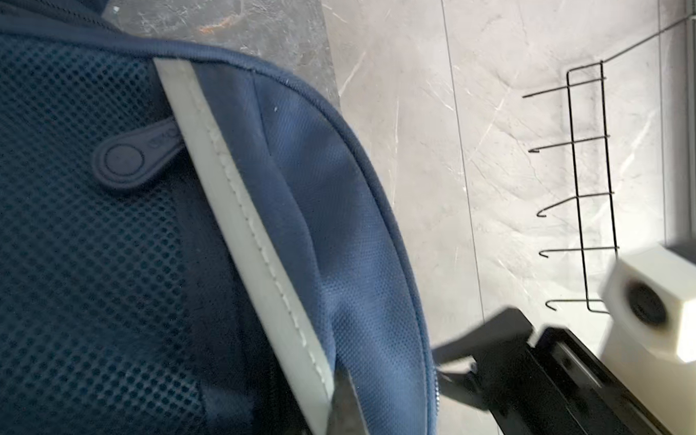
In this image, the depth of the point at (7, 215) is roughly 7cm.
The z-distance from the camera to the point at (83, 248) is 8cm.
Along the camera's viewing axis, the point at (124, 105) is 9cm out.
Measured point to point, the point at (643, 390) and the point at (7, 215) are 24cm apart.
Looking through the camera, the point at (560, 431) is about 19cm away.
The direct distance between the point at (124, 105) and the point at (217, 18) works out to 31cm.
